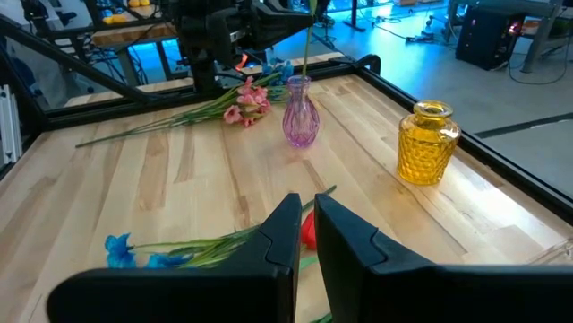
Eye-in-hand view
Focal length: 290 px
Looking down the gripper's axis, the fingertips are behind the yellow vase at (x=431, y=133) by 9.6 in.
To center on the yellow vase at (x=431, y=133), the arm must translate right.
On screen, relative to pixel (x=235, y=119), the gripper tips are lower.
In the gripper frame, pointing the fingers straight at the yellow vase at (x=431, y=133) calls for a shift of 6.5 in to the right and 1.5 in down.
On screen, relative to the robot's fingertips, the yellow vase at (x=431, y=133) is higher.
